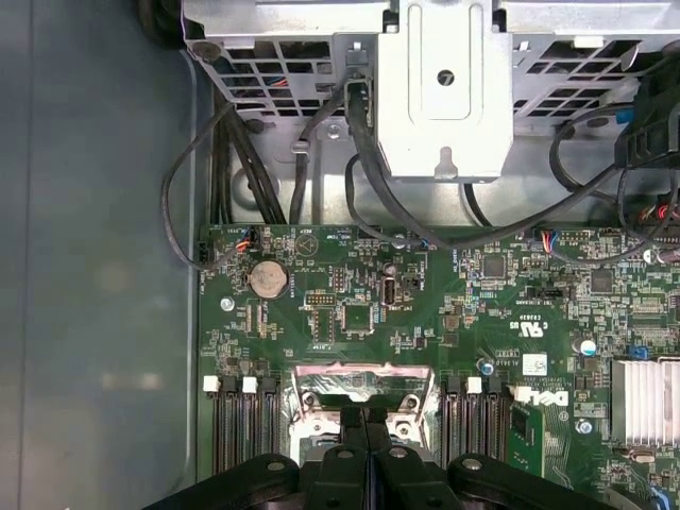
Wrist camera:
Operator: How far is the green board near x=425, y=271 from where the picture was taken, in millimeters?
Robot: 231
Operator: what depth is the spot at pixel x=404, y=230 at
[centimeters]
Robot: 23.1
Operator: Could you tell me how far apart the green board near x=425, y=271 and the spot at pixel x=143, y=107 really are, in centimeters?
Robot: 15.7
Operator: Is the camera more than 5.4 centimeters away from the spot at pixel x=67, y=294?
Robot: Yes
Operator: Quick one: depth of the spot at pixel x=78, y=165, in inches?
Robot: 5.2
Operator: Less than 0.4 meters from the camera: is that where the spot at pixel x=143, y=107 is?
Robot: Yes
